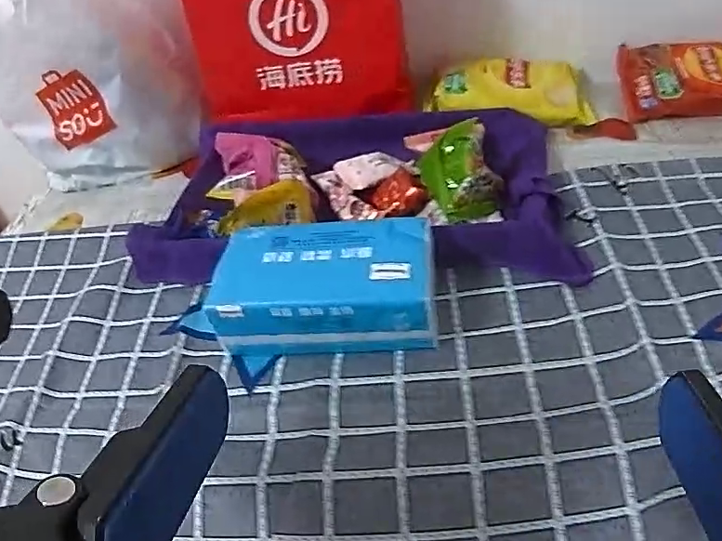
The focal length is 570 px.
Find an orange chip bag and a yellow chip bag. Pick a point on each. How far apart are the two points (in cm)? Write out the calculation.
Orange chip bag: pixel (693, 76), depth ≈ 63.6 cm
Yellow chip bag: pixel (538, 88), depth ≈ 63.4 cm
Gap in the image plane ≈ 19.7 cm
Depth gap = 63.6 − 63.4 = 0.2 cm
Distance = √(gap in the image plane² + depth gap²) = √(19.7² + 0.2²) = 19.7 cm
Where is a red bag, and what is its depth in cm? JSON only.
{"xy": [291, 1], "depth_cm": 54.4}
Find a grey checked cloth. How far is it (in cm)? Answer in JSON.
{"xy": [388, 508], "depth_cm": 29.0}
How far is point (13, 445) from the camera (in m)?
0.311
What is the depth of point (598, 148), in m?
0.590
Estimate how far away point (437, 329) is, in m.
0.382
